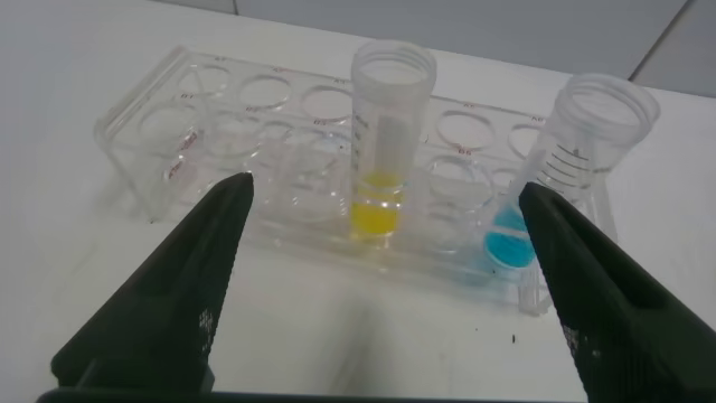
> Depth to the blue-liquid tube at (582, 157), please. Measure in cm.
Its depth is about 12.6 centimeters.
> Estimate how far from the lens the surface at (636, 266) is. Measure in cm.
The depth is 8.4 centimeters.
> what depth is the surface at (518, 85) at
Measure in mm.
Looks like 331 millimeters.
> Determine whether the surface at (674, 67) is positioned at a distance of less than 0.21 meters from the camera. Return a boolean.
False
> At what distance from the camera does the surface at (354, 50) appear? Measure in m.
It's about 0.349 meters away.
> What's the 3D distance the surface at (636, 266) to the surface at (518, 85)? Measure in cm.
Somewhere around 28.9 centimeters.
